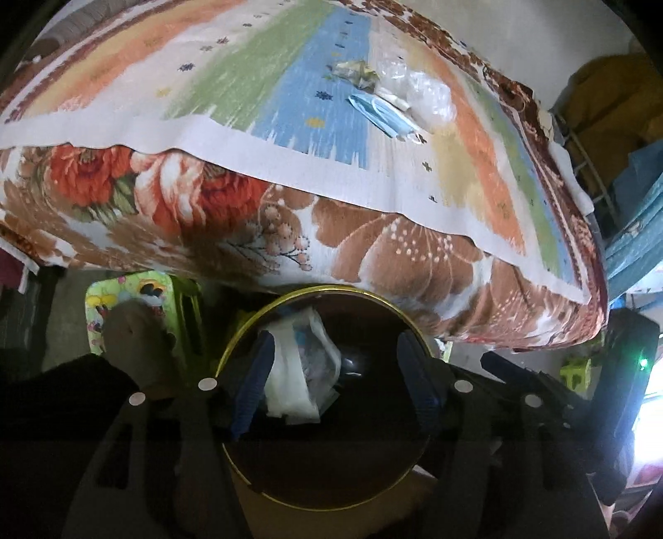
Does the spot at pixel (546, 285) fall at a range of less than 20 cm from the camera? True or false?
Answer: false
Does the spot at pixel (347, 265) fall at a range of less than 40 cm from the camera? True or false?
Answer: true
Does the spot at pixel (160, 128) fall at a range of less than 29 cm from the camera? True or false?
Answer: true
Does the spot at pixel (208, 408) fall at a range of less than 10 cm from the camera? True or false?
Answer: true
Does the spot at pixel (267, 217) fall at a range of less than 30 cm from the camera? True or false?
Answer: true
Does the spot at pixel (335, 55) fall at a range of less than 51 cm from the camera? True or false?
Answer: true
